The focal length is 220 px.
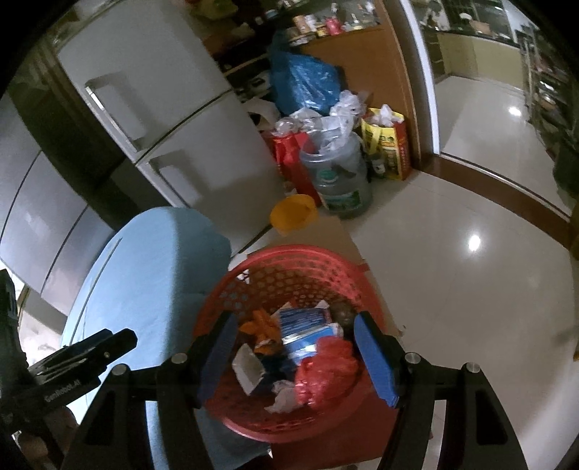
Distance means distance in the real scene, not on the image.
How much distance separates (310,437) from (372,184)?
3.764ft

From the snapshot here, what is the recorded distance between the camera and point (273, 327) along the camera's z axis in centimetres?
30.7

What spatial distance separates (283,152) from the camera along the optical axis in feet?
3.179

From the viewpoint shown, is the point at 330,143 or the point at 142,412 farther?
the point at 330,143

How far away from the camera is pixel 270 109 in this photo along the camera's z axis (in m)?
1.038

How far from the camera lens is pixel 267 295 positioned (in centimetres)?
34.5

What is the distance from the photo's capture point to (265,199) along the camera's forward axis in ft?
3.588

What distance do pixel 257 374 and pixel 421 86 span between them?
1247mm

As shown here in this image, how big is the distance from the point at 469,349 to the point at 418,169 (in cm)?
93.3

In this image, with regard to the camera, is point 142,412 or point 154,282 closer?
point 142,412

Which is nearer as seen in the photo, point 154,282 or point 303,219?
point 154,282

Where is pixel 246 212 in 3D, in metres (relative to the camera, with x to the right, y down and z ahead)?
(-0.226, -0.206, 1.071)

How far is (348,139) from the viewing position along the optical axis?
2.603 feet

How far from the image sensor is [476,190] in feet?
2.609

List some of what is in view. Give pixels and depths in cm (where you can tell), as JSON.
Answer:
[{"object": "red mesh basket", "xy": [290, 264]}, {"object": "light-blue table", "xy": [152, 260], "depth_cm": 34.7}, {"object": "white fridge", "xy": [163, 119], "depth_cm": 63.1}, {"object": "yellow tub", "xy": [293, 213], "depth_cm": 92.6}, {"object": "blue packet", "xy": [308, 325], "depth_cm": 25.8}, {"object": "wooden cabinet", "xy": [366, 62]}]

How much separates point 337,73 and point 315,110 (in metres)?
0.245

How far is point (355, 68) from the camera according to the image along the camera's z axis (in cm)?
76.3

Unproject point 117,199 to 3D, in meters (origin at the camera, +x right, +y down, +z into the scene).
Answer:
(-1.050, -0.328, 0.996)
